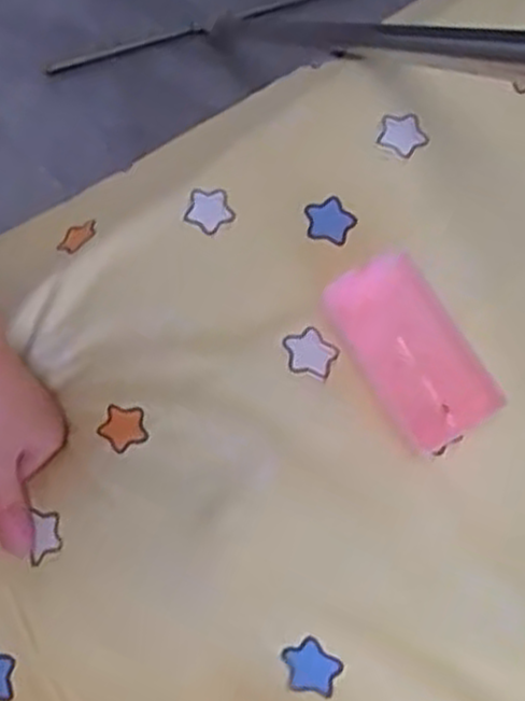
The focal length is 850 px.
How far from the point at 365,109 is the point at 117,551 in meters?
0.312

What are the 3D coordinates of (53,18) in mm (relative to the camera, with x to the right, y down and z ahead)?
(-285, -452, 1126)

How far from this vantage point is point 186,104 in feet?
3.789

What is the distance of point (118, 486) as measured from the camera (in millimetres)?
499

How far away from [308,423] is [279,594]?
9.5 centimetres

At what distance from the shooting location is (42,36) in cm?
112.3

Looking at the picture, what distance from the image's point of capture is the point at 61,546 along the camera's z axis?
49.2 cm

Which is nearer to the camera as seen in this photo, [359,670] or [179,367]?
[359,670]

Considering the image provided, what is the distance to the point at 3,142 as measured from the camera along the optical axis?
1.123 m

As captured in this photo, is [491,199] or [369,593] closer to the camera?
[369,593]

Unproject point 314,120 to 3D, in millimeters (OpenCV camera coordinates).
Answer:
(33, -149, 538)

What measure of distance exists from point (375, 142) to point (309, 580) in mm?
270

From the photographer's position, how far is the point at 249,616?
0.470 m

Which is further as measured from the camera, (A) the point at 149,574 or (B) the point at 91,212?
(B) the point at 91,212

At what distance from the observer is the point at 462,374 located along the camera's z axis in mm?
478

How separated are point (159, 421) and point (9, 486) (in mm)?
94

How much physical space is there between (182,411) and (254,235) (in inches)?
4.64

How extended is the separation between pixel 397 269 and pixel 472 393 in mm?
81

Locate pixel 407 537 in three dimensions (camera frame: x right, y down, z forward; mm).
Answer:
(80, 103, 477)

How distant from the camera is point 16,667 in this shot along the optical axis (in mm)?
473

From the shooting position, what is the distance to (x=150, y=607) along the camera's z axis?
47.9cm
